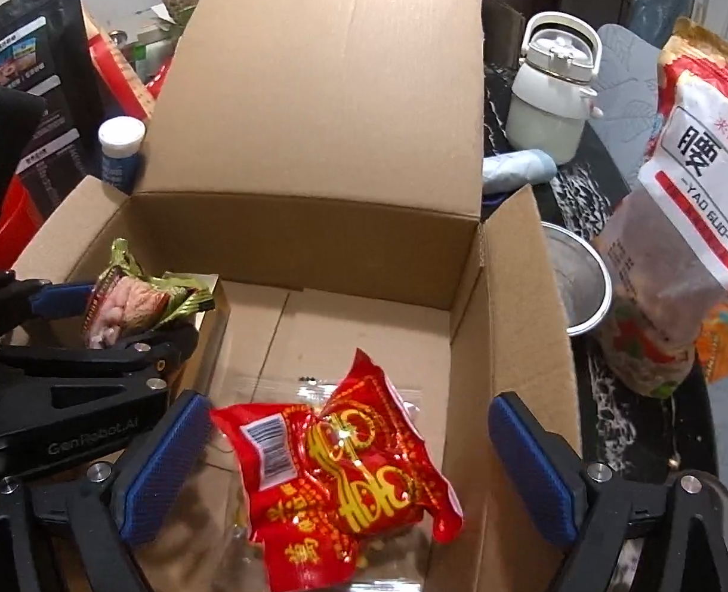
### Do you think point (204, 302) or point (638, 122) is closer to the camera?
point (204, 302)

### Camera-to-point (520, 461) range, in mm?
roughly 85 mm

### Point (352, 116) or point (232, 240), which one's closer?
point (352, 116)

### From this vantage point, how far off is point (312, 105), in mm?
roughly 201 mm

